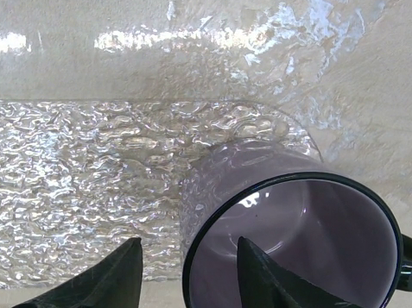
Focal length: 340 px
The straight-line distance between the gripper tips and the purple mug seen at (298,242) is 86 millimeters.
